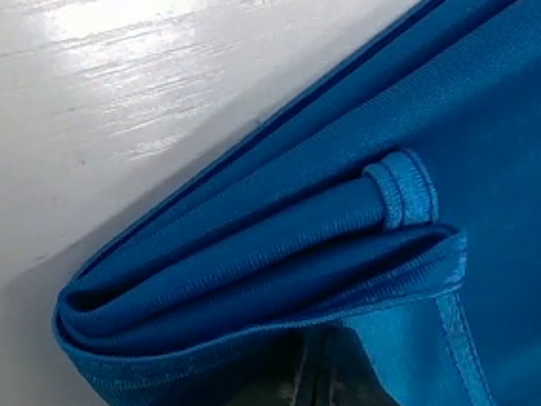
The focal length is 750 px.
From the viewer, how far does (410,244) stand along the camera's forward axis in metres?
0.14

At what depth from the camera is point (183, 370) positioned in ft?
0.40

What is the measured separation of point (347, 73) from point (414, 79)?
0.043ft

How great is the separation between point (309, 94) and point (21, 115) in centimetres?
4.4

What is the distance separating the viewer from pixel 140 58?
105 mm

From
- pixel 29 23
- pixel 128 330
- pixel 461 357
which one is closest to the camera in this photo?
pixel 29 23

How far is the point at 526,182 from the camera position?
0.16m

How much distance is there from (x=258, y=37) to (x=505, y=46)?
0.166ft

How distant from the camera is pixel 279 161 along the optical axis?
124mm

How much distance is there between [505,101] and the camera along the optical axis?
146 millimetres

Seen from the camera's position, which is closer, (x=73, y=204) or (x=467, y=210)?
(x=73, y=204)

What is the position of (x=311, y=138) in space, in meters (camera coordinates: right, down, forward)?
(0.007, -0.011, 0.126)

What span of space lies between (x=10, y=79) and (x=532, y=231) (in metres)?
0.12

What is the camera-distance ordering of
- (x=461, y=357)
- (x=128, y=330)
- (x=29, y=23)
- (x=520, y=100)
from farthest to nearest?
(x=461, y=357) > (x=520, y=100) > (x=128, y=330) > (x=29, y=23)

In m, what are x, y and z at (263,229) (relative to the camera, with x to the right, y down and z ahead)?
(-0.001, 0.004, 0.124)

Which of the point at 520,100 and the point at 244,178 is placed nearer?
the point at 244,178

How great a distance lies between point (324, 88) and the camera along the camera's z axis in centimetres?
12.4

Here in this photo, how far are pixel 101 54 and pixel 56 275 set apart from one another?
35 mm

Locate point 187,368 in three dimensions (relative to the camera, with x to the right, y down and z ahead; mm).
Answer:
(-13, 27, 122)

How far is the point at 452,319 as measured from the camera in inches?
6.70

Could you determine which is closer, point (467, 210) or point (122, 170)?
point (122, 170)

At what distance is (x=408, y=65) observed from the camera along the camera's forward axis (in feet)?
0.42

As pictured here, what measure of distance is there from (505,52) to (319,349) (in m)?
0.06
